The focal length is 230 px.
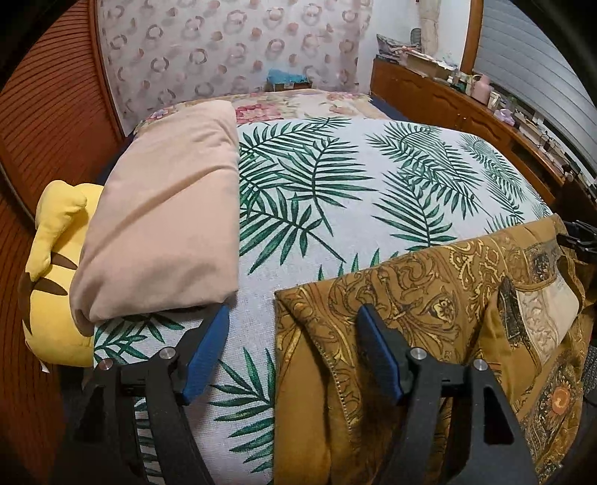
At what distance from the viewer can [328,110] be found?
96.8 cm

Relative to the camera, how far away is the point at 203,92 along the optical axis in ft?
4.77

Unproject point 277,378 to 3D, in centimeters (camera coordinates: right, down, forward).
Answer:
(-0.7, 6.0, 9.7)

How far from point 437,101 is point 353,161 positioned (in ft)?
5.52

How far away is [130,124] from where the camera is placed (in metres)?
1.39

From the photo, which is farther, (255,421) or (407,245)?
(407,245)

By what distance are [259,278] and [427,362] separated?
10.0 centimetres

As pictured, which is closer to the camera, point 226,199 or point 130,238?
point 130,238

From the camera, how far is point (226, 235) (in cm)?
13.0

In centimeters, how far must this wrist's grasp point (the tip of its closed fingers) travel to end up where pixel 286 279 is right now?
2.0

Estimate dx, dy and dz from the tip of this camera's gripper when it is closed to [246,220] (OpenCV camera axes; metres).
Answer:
(-0.032, -0.057, 0.031)

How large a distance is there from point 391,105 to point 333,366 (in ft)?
7.33

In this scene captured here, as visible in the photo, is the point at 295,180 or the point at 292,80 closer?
the point at 295,180

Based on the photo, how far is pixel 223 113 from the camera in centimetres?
20.4

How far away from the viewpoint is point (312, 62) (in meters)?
1.48

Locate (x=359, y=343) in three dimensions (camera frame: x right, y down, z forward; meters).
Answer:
(0.032, 0.045, 0.103)

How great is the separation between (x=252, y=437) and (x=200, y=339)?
5.7 centimetres

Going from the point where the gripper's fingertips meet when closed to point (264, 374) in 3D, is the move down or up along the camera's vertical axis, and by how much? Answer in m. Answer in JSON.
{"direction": "down", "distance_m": 0.027}

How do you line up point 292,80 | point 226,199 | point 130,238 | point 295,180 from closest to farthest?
point 130,238
point 226,199
point 295,180
point 292,80

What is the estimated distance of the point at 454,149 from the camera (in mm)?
267

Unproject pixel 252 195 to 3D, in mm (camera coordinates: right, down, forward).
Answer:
(-32, -44, 176)

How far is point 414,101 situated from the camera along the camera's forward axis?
136.2 cm

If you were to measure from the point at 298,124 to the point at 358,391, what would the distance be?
282 mm

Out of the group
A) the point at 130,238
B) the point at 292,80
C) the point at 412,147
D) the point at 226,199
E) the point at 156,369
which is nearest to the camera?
the point at 156,369

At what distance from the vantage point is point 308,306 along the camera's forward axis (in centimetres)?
11.4

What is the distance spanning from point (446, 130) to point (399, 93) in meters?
1.73

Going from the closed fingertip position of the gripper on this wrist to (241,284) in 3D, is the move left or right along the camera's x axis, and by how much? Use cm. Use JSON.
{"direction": "left", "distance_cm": 2.9}
